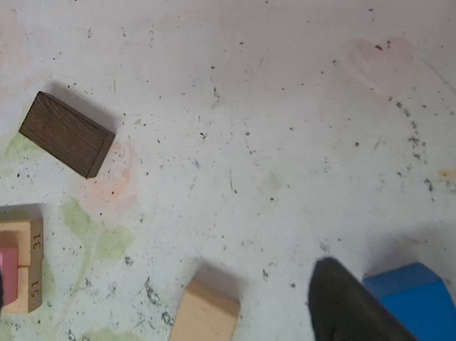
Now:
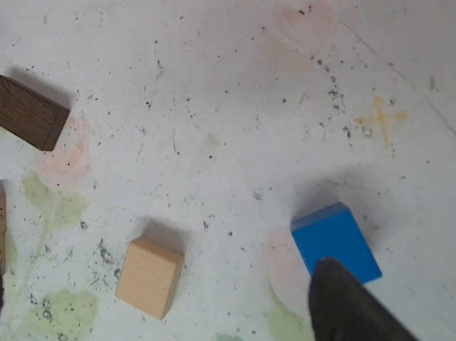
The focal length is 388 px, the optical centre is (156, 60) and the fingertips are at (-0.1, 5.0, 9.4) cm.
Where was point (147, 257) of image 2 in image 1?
[204, 308]
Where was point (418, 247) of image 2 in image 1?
out of view
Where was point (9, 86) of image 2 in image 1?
[51, 105]
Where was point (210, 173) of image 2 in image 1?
[271, 217]
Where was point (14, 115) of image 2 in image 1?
[56, 137]
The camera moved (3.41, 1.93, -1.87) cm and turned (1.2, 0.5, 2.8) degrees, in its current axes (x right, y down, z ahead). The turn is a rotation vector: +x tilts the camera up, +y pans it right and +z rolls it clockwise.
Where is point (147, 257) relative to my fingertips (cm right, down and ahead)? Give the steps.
Same point in image 1: (204, 308)
Lens distortion: small
Without the rotation = (204, 308) rotated by (-1.2, -0.5, -2.8) degrees = (214, 317)
Shift in x = 214 - 147 = 67 px
Pixels from centre = 214 - 156 = 58 px
Depth = (focal length * move right - pixels from centre * move ahead) / shift = (388 * 3.41 - 58 * (-1.87)) / 67 = (1323.08 - (-108.46)) / 67 = 1431.54 / 67 = 21.4 cm
Right of the camera ~ -0.5 cm
Down from the camera ~ 10.1 cm
Offset = (right, down, depth) - fingertips = (-0.5, 10.1, 21.4) - (-0.1, 5.0, 9.4) = (-0.4, 5.1, 12.0) cm
If I closed now, would that point be between the fingertips? no
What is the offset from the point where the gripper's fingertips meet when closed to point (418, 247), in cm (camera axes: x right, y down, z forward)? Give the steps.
Same point in image 1: out of view, so can't triangulate
Depth ~ 19.6 cm
Right of the camera ~ 13.3 cm
Down from the camera ~ 8.8 cm
Offset = (right, down, depth) - fingertips = (13.3, 8.8, 19.6) - (-0.1, 5.0, 9.4) = (13.4, 3.8, 10.2) cm
If I closed now, would that point be between the fingertips? no
